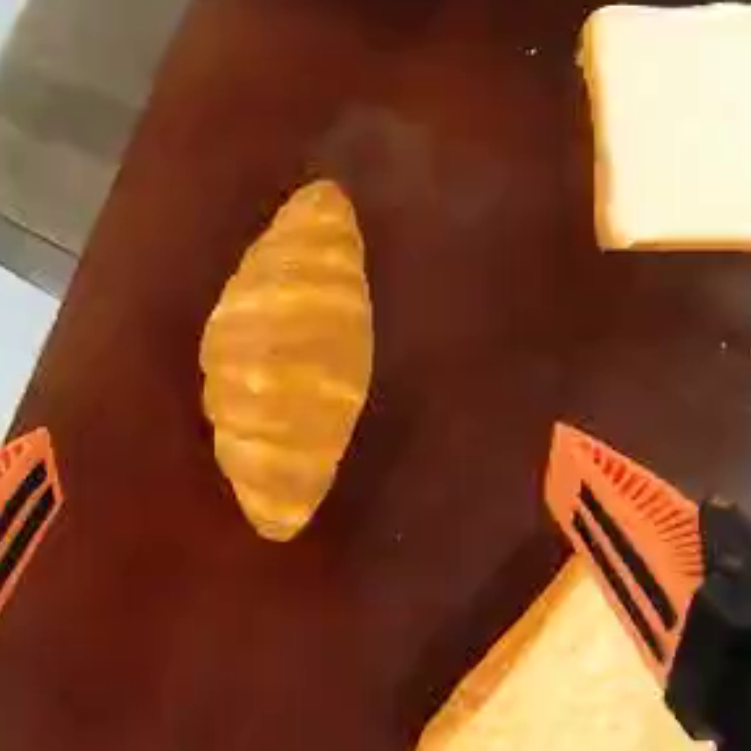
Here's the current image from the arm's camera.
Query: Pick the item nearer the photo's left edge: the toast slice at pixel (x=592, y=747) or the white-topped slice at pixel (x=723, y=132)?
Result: The toast slice
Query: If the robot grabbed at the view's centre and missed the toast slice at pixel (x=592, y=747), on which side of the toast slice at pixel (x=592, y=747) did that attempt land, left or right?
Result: Left
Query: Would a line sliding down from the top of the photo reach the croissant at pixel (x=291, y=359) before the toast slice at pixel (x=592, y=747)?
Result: Yes
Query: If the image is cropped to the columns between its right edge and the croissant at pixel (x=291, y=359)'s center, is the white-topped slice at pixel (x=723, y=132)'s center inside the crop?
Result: Yes
